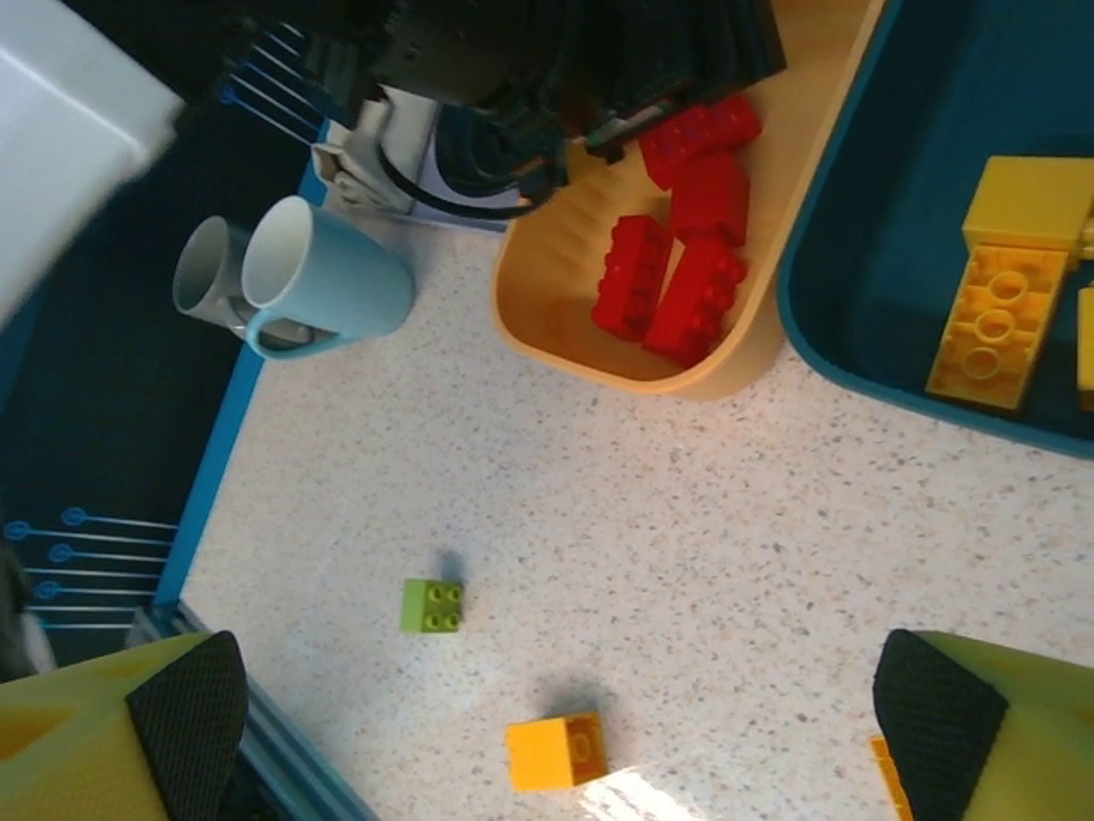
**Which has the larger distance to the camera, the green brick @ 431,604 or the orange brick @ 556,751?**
The green brick.

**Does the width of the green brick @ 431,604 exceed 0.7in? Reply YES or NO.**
YES.

